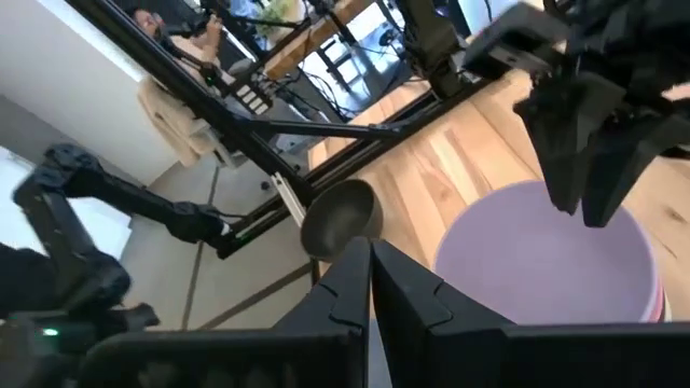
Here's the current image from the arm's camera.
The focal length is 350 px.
### What's the distance to the spot at (126, 75) from the camera position? Tell me briefly.
About 142.0 in from the camera.

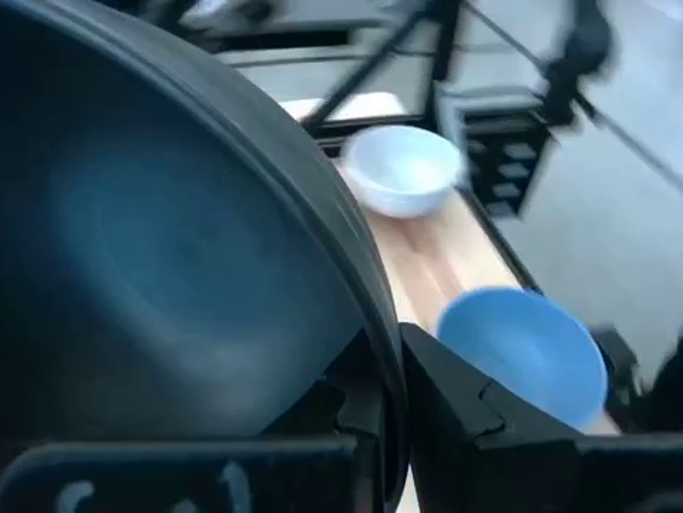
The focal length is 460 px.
### What's the distance to the spot at (561, 168) from the camera position? Tell me briefly.
About 85.0 in from the camera.

